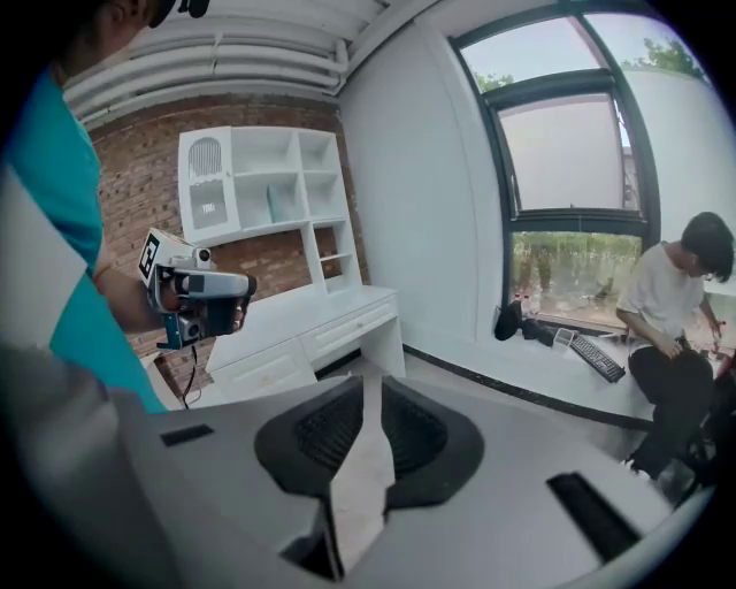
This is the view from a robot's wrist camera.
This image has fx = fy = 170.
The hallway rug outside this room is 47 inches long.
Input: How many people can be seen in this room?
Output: There are two people in view.
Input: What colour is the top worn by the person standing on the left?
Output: It is a bright turquoise blue.
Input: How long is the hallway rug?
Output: The hallway rug is 47 inches long.
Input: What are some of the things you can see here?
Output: Two people, a handheld device, white shelves, a desk, a window, a keyboard, a brick wall and ceiling pipes.
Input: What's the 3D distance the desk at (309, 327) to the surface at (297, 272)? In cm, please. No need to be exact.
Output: The distance is about 70 centimetres.
